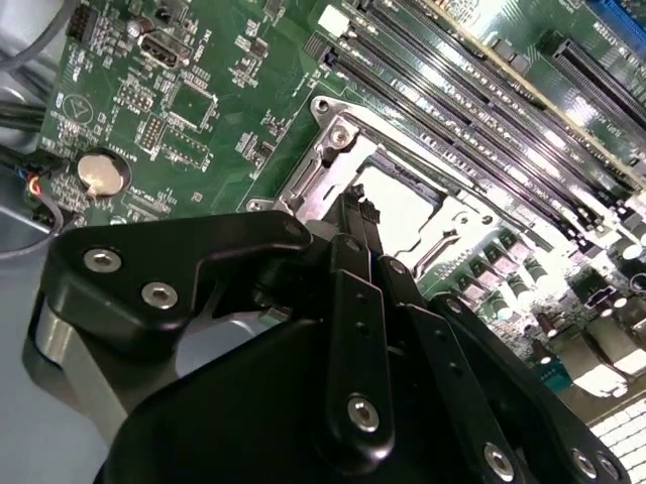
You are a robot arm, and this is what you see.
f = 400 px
So how far away from us is the spot at (137, 393) in this picture? Answer: About 0.066 metres.
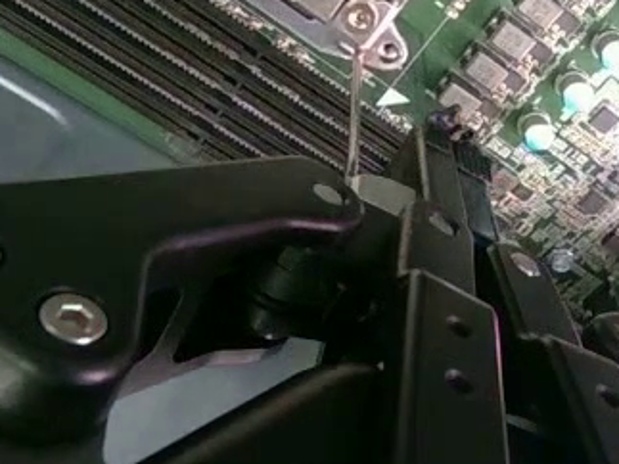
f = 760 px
So how far away from us is the spot at (391, 229) in this picture? Answer: About 0.122 metres.
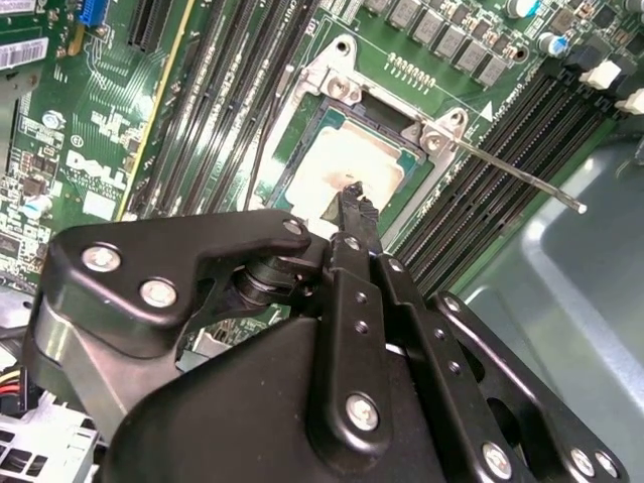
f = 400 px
So how far away from us is the spot at (631, 128) in this picture? Answer: About 0.166 metres.
